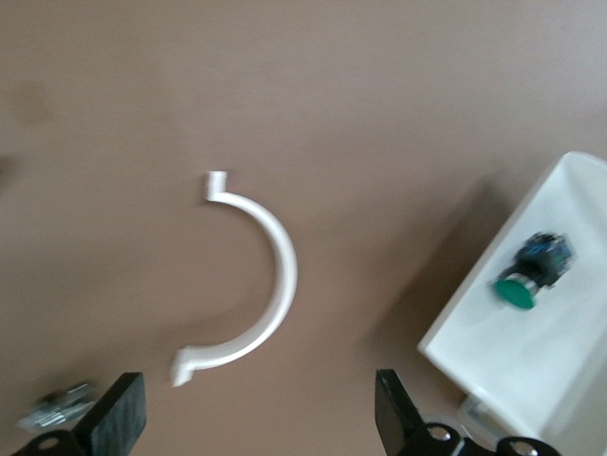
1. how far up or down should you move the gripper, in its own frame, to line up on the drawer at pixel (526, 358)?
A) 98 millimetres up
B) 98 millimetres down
B
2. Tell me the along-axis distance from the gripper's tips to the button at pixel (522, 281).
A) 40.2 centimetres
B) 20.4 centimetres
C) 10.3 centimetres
B
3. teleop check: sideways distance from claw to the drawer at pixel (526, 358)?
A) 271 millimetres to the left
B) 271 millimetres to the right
B
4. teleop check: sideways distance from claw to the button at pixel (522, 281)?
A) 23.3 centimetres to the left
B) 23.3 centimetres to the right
B
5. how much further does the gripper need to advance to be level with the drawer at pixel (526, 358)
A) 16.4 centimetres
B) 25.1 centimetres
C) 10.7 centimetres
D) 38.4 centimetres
B
